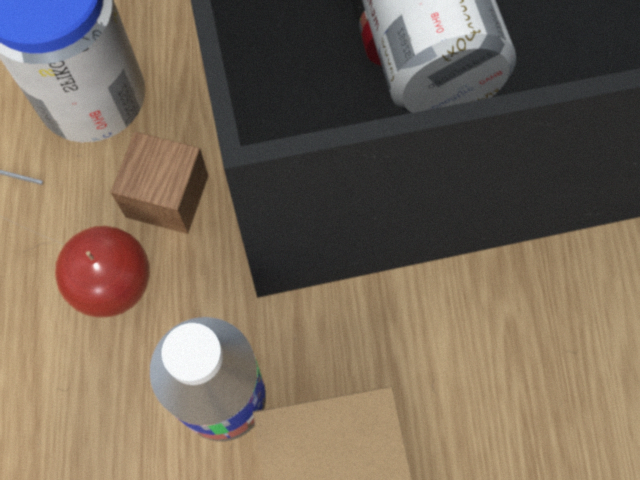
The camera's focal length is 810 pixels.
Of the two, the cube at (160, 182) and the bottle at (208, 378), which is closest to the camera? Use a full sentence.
Checking the cube at (160, 182) against the bottle at (208, 378), the one with less depth is the bottle.

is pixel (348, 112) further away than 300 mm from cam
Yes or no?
Yes

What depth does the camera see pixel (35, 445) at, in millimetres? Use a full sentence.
The distance between the lens and pixel (35, 445) is 547 mm.

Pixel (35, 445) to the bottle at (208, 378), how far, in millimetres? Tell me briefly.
Straight-line distance, pixel (35, 445) to the bottle at (208, 378): 195 mm.

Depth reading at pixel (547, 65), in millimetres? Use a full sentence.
From the viewpoint of this photo, pixel (547, 65) is 646 mm away.

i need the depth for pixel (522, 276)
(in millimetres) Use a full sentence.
Along the camera's viewing axis, pixel (522, 276) is 588 mm out.

